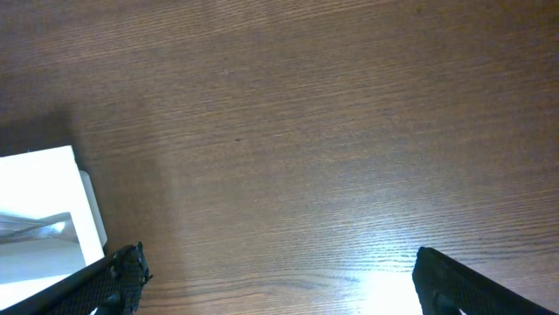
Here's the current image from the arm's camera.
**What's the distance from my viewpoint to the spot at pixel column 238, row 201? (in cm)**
30 centimetres

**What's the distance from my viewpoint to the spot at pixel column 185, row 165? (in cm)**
30 centimetres

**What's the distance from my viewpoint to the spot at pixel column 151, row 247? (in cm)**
31 centimetres

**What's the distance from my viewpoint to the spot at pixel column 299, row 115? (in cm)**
29 centimetres

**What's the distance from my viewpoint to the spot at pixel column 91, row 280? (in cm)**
7 centimetres

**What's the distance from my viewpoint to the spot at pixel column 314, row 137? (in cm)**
29 centimetres

